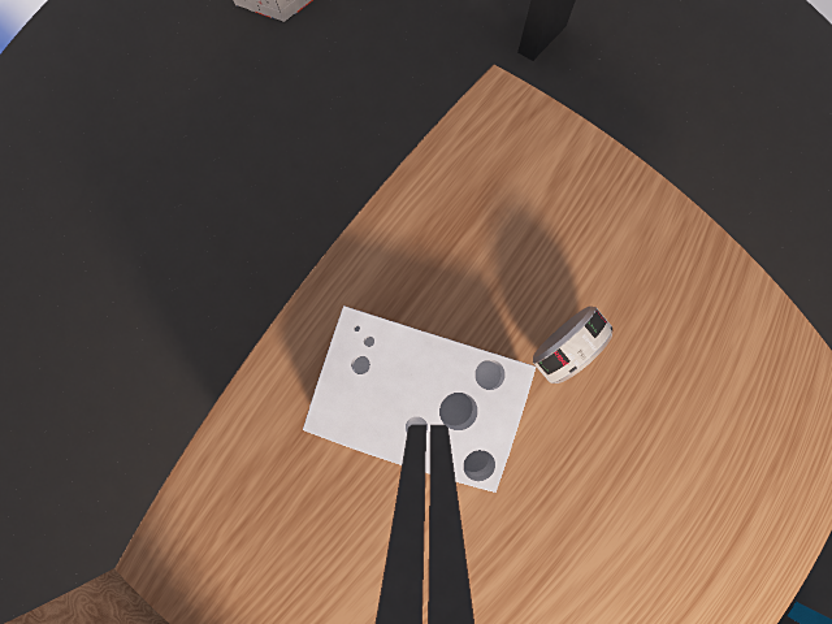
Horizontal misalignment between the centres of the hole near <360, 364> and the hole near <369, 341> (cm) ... 2
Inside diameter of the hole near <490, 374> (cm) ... 3
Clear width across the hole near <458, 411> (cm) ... 4
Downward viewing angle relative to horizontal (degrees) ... 80
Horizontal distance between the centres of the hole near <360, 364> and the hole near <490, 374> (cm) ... 12
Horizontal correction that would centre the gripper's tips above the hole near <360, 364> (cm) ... 7
